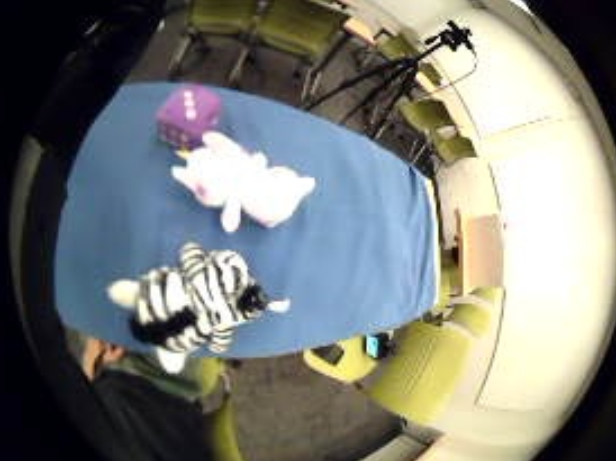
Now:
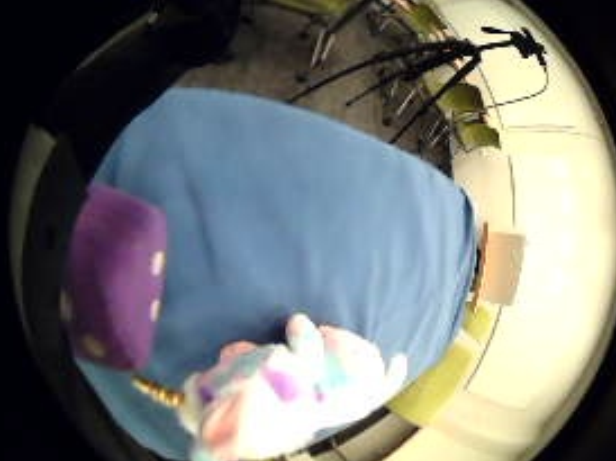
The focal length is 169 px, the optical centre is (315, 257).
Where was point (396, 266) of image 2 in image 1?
[325, 178]
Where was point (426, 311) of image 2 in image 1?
[369, 229]
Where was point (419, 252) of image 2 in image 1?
[347, 178]
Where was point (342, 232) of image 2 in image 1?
[284, 149]
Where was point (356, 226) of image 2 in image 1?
[292, 149]
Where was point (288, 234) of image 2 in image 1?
[256, 145]
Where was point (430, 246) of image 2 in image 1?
[360, 178]
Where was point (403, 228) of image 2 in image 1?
[329, 159]
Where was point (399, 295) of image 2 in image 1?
[331, 198]
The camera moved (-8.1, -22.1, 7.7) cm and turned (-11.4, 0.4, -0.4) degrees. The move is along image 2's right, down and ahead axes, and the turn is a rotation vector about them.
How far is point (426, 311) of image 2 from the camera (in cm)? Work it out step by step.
Same point in image 1: (369, 229)
Lens distortion: too large to triangulate
Depth ≈ 25.5 cm
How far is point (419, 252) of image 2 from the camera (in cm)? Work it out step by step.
Same point in image 1: (347, 178)
Lens distortion: too large to triangulate
Depth ≈ 21.6 cm
